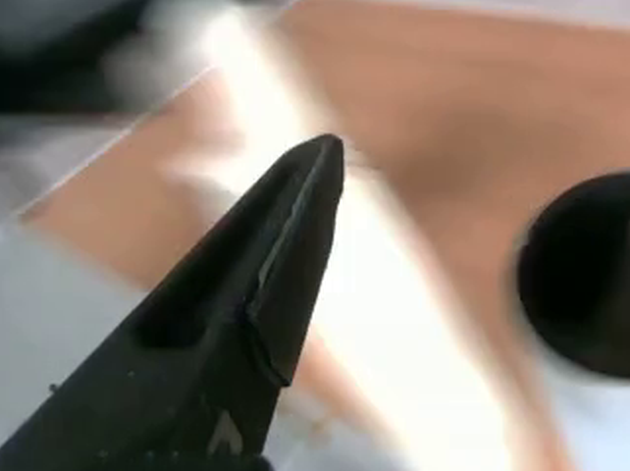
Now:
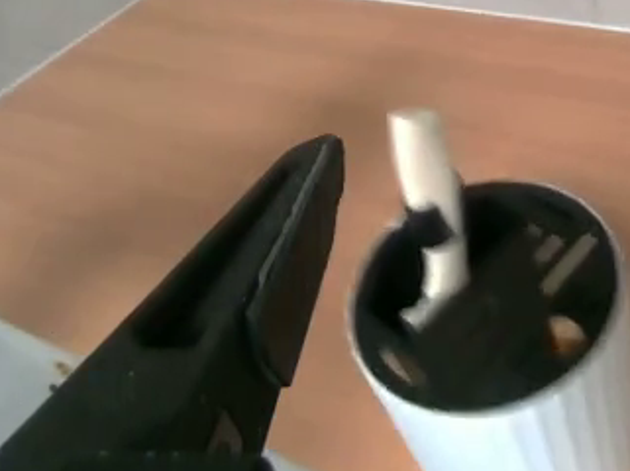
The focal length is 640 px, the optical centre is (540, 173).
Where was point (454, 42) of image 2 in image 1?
[586, 53]
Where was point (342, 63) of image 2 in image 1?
[476, 73]
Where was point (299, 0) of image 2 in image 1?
[434, 11]
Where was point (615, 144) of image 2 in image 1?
out of view
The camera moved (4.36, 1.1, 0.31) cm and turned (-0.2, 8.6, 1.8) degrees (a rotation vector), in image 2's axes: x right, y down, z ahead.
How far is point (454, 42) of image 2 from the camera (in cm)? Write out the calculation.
In image 1: (586, 53)
Lens distortion: small
Corrected for the turn = (586, 53) rotated by (0.2, -8.6, -1.8) degrees = (486, 51)
Parallax in x = 486 − 454 = 32 px
Pixels from centre = 486 − 540 = -54 px
Depth = (focal length × move right − pixels from centre × move ahead) ÷ parallax = (640 × 4.36 − (-54) × 0.31) ÷ 32 = (2790.4 − (-16.74)) ÷ 32 = 2807.14 ÷ 32 = 87.7 cm
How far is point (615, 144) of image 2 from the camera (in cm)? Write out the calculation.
In image 1: out of view, so can't triangulate
Depth ≈ 71.2 cm
